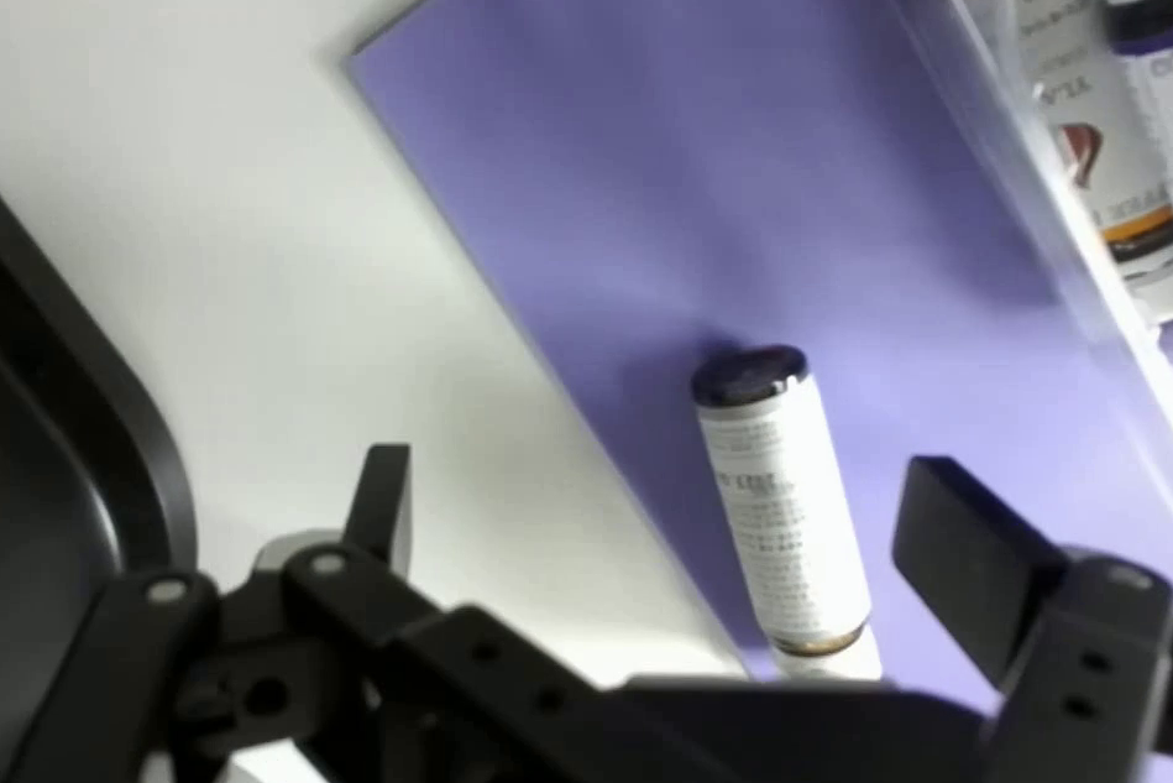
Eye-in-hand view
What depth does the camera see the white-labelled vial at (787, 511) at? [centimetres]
18.0 cm.
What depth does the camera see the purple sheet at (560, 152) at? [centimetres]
18.2 cm.
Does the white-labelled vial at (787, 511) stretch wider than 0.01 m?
Yes.
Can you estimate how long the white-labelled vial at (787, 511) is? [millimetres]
66 mm.
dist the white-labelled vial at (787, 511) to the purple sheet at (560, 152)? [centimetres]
8.5 cm.
